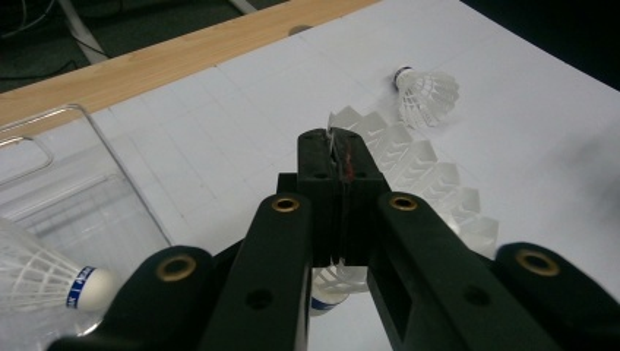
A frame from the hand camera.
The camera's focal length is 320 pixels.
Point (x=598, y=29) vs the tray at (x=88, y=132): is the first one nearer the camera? No
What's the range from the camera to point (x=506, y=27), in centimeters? 50.4 cm
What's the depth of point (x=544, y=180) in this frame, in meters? 0.318 m
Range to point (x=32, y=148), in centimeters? 27.8 cm
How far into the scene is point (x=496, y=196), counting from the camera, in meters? 0.302 m
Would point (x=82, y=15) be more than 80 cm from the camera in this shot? Yes
